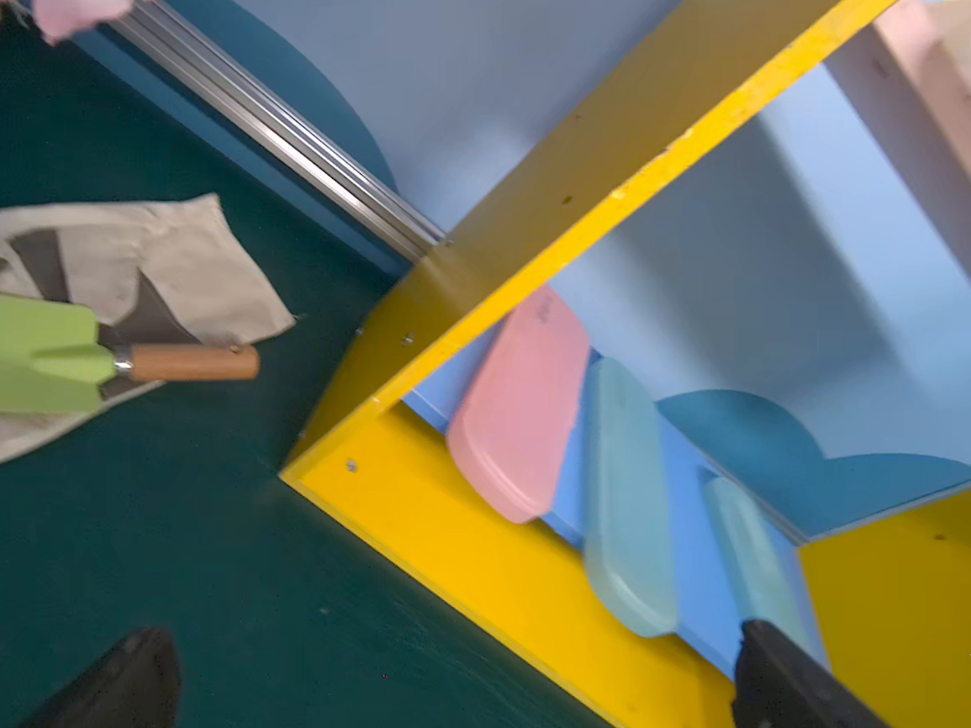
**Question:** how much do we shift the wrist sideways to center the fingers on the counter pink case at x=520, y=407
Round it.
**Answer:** 4cm to the right

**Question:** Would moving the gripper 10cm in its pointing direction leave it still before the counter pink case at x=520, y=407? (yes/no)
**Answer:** yes

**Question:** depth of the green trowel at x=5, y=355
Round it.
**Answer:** 31cm

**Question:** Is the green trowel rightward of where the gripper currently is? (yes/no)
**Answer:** no

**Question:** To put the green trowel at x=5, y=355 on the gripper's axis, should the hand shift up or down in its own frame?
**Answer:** down

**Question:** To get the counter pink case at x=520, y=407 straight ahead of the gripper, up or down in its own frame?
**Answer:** down

